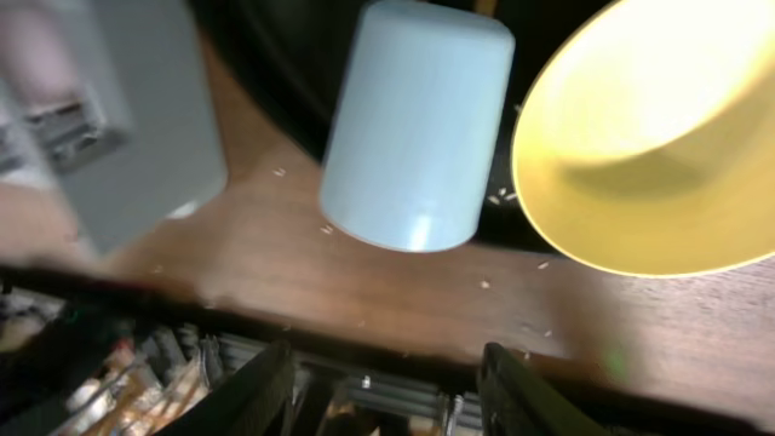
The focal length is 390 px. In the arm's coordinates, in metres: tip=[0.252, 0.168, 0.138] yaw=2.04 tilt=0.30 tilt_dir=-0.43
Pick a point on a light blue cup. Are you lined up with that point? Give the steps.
Light blue cup: at (417, 127)
Going straight down, the gripper lands at: (429, 201)
Offset right in the picture ≈ -0.007 m
Offset up in the picture ≈ 0.027 m
Picture right, in the arm's axes = (cos(yaw), sin(yaw)) = (cos(2.04), sin(2.04)) = (-0.452, 0.892)
Picture up, in the arm's axes = (-sin(yaw), cos(yaw)) = (-0.892, -0.452)
Move = offset right × picture right + offset up × picture up = -0.007 × (-0.452, 0.892) + 0.027 × (-0.892, -0.452) = (-0.021, -0.018) m
Target = tip + move = (0.252, 0.168) + (-0.021, -0.018) = (0.231, 0.150) m
Length of the move = √((-0.021)² + (-0.018)²) = 0.028 m
Lined up (within 0.02 m)? 0.028 ≥ 0.02, so no
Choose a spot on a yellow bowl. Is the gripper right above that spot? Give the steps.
Yellow bowl: at (655, 133)
Going straight down, the gripper lands at: (429, 201)
Offset right in the picture ≈ 0.098 m
Offset up in the picture ≈ 0.009 m
Picture right, in the arm's axes = (cos(yaw), sin(yaw)) = (cos(2.04), sin(2.04)) = (-0.452, 0.892)
Picture up, in the arm's axes = (-sin(yaw), cos(yaw)) = (-0.892, -0.452)
Move = offset right × picture right + offset up × picture up = 0.098 × (-0.452, 0.892) + 0.009 × (-0.892, -0.452) = (-0.052, 0.083) m
Target = tip + move = (0.252, 0.168) + (-0.052, 0.083) = (0.200, 0.251) m
Length of the move = √((-0.052)² + 0.083²) = 0.098 m
Lined up (within 0.02 m)? 0.098 ≥ 0.02, so no
